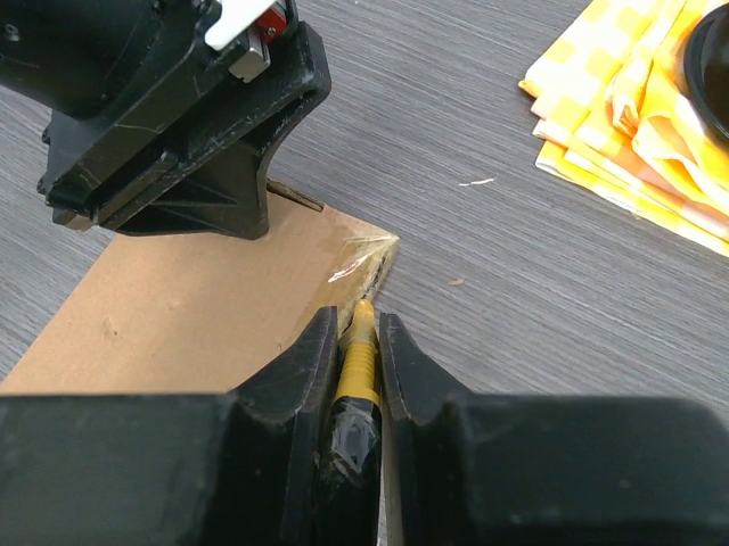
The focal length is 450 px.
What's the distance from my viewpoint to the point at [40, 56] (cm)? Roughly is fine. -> 10 centimetres.
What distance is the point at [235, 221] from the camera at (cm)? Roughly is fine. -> 20 centimetres.
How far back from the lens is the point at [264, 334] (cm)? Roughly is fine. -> 21 centimetres.
